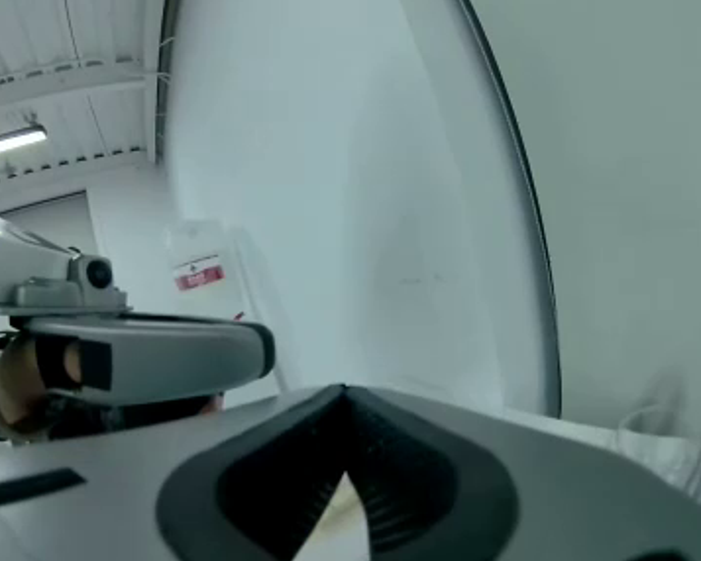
### camera to the spot at (326, 281) longer than camera to the spot at (607, 240)?
yep

### Is the spot at (132, 236) further away from the camera than the spot at (436, 120)?
yep

### Along the viewing direction, how far away is the spot at (609, 365)? In cm, please.
about 36.1 cm

